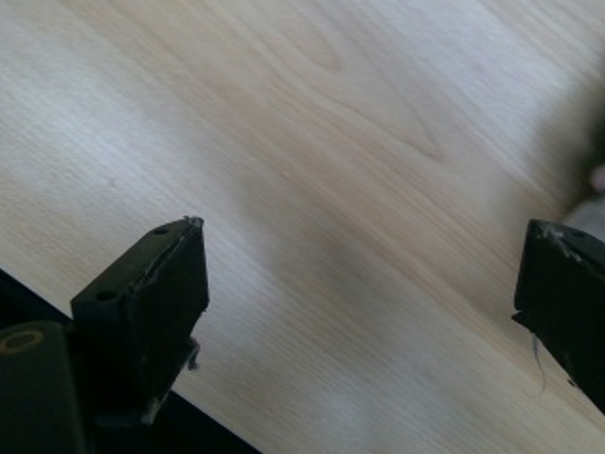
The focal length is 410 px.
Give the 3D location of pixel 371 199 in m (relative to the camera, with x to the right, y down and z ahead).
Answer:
(0.026, -0.010, 0.152)

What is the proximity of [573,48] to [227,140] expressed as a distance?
0.422 feet

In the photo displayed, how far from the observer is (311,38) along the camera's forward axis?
144 millimetres

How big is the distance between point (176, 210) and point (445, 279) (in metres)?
0.105

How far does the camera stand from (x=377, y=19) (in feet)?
0.467

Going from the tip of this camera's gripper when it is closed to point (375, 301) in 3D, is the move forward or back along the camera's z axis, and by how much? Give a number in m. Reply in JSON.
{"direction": "forward", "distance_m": 0.046}

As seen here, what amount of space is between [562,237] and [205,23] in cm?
13.1

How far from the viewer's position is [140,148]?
15.3 centimetres

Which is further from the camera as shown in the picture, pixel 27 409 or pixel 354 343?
pixel 354 343

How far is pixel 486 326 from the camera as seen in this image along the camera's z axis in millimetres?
157

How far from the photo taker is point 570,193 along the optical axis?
14.8cm

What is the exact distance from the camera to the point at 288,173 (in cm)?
15.2

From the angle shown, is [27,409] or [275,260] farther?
[275,260]

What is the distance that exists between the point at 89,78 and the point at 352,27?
0.095 meters

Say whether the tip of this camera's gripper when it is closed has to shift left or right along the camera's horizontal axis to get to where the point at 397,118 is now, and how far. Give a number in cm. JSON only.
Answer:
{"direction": "right", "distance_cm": 1.9}

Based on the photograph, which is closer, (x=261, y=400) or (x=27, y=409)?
(x=27, y=409)

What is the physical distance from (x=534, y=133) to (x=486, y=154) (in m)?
0.019

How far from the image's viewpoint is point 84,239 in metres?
0.159

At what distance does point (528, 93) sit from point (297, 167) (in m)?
0.088

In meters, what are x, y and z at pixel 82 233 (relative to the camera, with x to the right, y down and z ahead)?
(-0.082, 0.002, 0.159)

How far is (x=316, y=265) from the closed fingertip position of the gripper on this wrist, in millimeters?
47

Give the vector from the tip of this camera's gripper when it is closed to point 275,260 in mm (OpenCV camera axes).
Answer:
(-26, 6, 45)

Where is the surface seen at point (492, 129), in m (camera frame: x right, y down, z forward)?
(0.069, -0.036, 0.146)

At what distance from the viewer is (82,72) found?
0.150 metres

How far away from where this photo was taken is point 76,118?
153 millimetres
